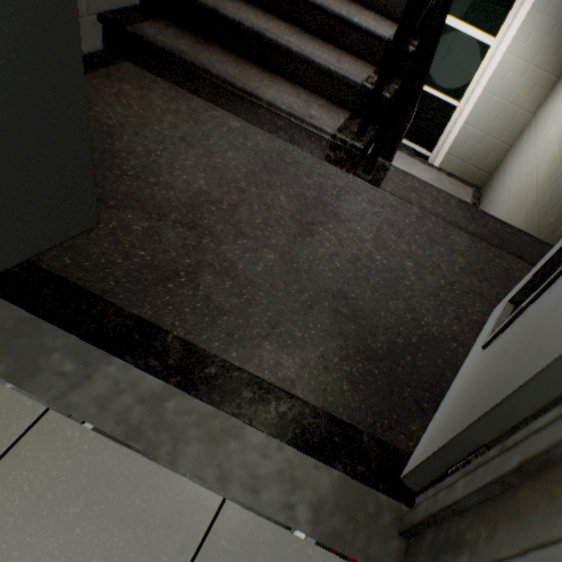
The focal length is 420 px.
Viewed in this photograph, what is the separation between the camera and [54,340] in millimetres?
1275

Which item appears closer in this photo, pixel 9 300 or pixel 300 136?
pixel 9 300

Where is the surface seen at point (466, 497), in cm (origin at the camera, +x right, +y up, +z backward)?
(40, -47, -85)

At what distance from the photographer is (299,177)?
212 cm

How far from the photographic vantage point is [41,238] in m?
1.42

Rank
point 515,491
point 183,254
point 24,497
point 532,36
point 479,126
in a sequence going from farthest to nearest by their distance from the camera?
1. point 479,126
2. point 532,36
3. point 183,254
4. point 24,497
5. point 515,491

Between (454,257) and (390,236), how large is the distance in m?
0.34

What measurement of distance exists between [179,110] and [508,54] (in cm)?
500

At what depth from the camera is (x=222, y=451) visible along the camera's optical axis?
116cm

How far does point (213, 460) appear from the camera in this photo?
3.72ft

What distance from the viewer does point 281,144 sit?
2.28m

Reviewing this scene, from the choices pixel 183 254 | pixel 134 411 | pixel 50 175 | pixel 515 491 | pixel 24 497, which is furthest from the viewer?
pixel 183 254

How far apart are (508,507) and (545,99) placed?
6142 mm

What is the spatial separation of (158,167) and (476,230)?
1.63 m

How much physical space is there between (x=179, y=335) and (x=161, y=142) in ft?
3.48

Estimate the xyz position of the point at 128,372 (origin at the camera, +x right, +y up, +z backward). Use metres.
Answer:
(-0.42, -0.26, -1.25)

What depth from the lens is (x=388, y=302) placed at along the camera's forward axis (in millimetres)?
1680

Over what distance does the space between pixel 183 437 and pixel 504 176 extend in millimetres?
5637

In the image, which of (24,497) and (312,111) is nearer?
(24,497)

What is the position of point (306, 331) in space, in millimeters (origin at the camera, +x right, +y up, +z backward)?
(95, -179, -1488)

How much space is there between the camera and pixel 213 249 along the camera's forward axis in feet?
5.42

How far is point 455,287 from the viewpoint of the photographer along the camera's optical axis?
1.84 metres

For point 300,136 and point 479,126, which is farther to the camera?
point 479,126
